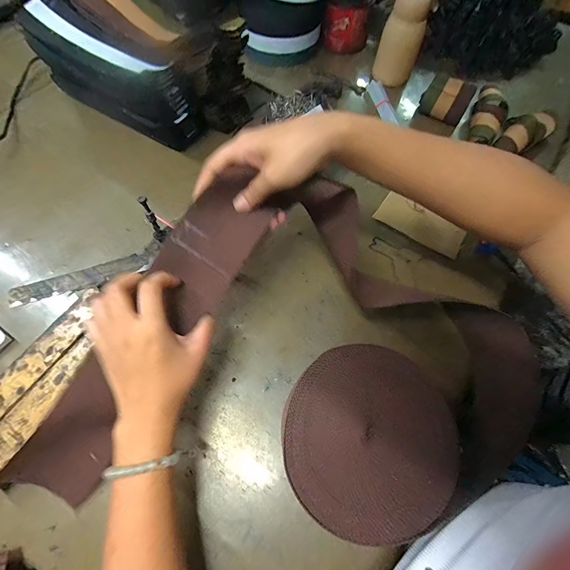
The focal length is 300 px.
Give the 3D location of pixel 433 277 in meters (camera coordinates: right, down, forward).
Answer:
(0.208, -0.011, 0.426)

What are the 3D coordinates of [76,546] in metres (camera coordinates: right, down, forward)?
(-0.205, 0.258, 0.299)

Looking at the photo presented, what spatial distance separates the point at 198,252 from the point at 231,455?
0.735 feet

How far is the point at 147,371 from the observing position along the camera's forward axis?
0.256m

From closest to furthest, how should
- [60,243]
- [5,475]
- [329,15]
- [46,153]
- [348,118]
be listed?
[348,118]
[5,475]
[60,243]
[46,153]
[329,15]

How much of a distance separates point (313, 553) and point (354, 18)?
88.1 cm

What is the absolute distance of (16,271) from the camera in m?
0.418

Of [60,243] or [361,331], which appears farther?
[60,243]

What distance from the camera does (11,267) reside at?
42.1cm

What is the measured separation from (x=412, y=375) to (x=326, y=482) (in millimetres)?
126

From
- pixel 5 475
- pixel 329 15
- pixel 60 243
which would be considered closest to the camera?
pixel 5 475

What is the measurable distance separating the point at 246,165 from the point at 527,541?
1.161 ft

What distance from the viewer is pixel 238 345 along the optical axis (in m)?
0.387

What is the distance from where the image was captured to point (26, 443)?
0.976 ft

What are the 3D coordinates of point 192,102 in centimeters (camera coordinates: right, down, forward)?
(-14.4, -28.5, 47.5)

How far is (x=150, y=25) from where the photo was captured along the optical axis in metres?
0.490

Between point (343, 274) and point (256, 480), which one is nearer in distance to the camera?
point (256, 480)

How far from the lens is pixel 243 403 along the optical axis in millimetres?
357

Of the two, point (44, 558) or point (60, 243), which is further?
point (60, 243)

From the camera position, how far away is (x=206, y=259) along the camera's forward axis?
1.006 feet

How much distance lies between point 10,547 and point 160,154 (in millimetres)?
529

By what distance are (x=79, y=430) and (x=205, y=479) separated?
0.453 feet

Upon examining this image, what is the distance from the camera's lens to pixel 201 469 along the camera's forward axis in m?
0.329
